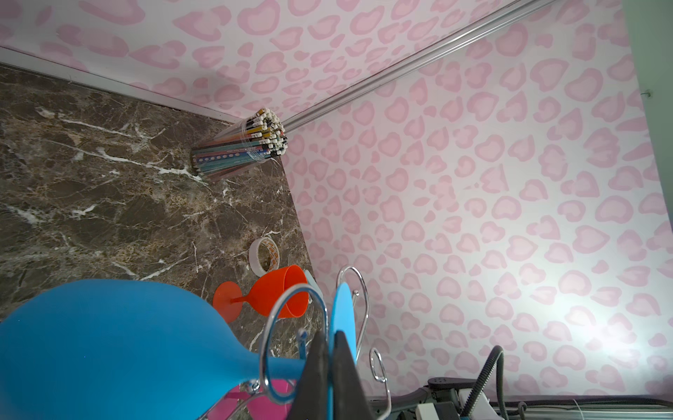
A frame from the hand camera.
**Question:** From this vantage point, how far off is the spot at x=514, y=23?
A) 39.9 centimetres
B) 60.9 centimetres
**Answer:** B

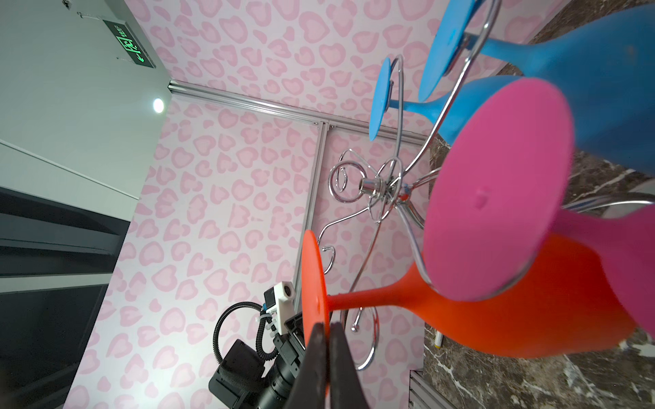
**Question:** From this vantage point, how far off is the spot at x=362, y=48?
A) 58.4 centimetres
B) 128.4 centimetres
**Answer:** A

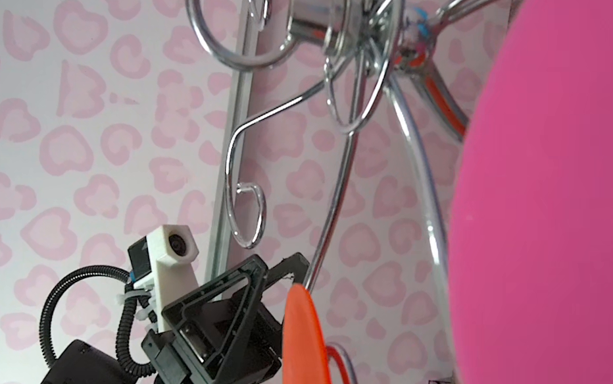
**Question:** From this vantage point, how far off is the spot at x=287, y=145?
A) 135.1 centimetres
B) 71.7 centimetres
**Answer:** B

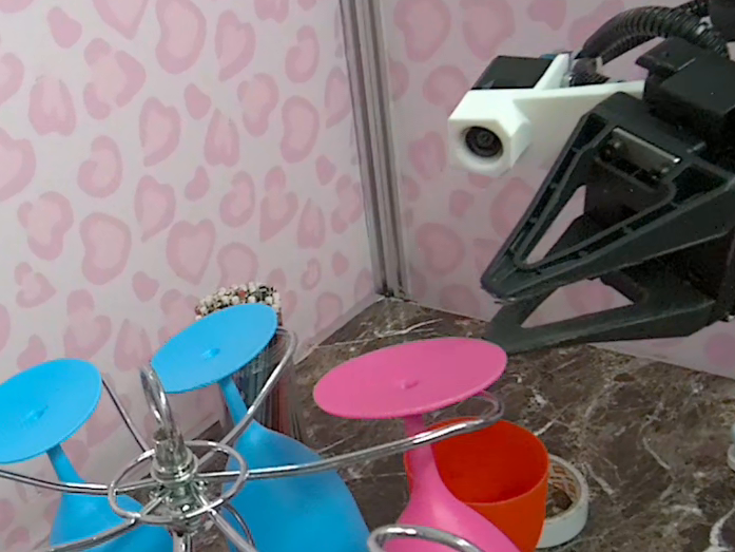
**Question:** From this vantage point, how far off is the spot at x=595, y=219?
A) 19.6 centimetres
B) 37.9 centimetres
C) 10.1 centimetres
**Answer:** B

